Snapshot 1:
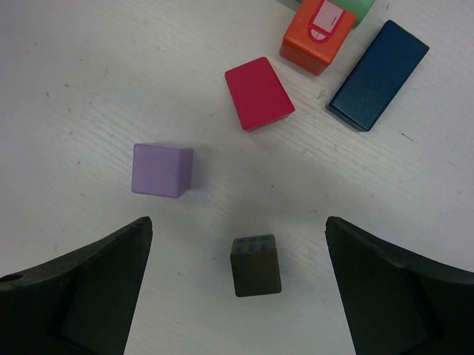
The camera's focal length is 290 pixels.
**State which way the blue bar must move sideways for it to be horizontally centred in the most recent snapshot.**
left

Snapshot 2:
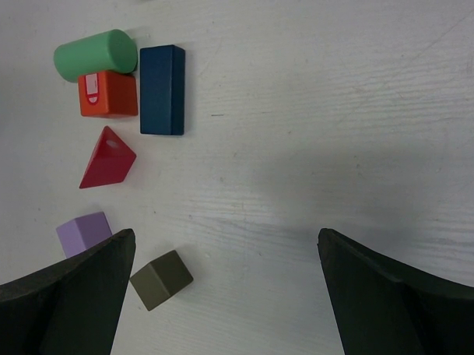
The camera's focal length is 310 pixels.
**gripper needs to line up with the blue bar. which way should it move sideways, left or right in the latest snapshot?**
left

